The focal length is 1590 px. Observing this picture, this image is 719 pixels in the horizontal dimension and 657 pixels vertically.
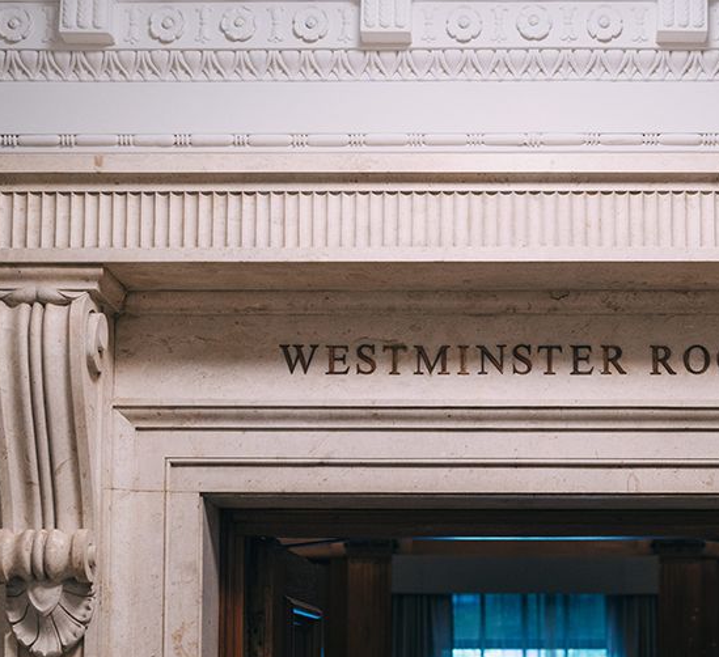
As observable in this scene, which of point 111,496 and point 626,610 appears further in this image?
point 626,610

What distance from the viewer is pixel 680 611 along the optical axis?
371 inches

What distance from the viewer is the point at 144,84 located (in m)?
4.80

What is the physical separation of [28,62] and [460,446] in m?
1.74

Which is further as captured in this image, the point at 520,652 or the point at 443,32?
the point at 520,652

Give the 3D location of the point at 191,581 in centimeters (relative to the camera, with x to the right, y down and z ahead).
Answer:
(-49, 74, 464)

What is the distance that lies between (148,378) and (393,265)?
0.84 metres

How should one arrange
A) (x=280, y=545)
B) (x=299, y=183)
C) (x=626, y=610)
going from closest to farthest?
(x=299, y=183), (x=280, y=545), (x=626, y=610)

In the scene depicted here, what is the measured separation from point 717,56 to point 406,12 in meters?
0.94

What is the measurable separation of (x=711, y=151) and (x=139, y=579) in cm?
209

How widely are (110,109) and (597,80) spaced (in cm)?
146

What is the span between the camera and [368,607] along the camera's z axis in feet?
28.6

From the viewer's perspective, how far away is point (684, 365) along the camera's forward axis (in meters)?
4.62

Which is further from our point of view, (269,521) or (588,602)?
(588,602)

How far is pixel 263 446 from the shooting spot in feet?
15.3

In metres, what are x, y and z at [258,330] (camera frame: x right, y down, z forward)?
(-0.30, 0.01, 4.69)

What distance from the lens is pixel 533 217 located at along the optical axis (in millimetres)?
4331

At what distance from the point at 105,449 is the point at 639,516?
5.35 feet

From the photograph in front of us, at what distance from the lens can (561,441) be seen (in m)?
4.62

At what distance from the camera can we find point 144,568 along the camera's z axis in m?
4.62

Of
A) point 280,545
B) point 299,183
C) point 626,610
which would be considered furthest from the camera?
point 626,610

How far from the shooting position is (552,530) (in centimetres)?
499

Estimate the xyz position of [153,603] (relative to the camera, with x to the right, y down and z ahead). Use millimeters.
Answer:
(-595, 797, 4610)
